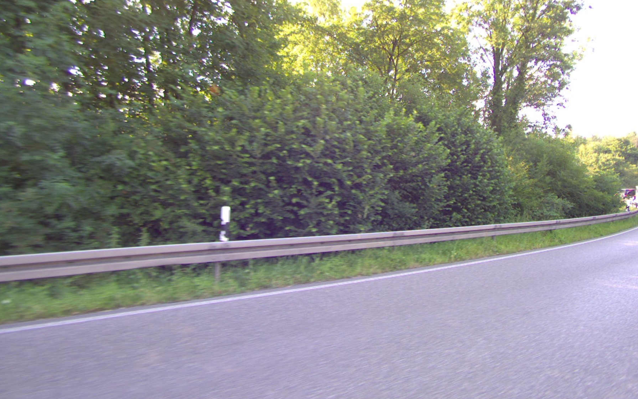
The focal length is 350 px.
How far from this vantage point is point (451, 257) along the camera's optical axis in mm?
8335

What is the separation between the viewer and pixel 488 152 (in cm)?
1228

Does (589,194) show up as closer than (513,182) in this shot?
No

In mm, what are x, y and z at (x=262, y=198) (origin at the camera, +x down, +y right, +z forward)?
(-12, -1267, 7873)

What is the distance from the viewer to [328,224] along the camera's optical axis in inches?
313

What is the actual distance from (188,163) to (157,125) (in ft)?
5.81

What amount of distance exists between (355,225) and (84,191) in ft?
17.5

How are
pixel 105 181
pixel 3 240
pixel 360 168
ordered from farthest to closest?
pixel 360 168 > pixel 105 181 > pixel 3 240

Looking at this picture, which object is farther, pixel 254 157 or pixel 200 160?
pixel 254 157

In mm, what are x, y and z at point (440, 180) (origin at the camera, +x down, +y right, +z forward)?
(-601, 3894, 11165)

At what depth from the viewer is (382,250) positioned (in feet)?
25.2

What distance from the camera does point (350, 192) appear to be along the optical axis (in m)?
8.51

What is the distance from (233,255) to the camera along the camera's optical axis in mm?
5864

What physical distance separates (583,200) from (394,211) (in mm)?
17864

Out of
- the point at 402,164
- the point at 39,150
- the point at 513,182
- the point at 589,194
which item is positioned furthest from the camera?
the point at 589,194

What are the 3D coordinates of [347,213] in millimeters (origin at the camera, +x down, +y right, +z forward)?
(326, 705, 8697)

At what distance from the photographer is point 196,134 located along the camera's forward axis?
25.8 feet

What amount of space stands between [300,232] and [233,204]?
59.8 inches

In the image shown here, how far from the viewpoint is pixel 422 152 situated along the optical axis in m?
10.1

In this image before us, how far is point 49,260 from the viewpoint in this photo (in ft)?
15.2

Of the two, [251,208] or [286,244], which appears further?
[251,208]

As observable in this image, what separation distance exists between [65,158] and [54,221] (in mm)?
1675

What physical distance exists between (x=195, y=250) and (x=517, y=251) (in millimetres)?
8173
